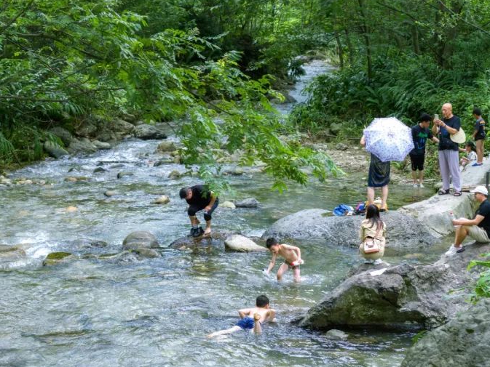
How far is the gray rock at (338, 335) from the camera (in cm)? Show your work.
Endpoints: (325, 333), (348, 336)
True size ≈ 25.1 cm
Size in the image = √((348 − 325)² + (336 − 333)²) = 23 px
Focal length ≈ 690 px
Depth = focal length × true size ÷ size in the image = 690 × 25.1 ÷ 23 = 753.0 cm
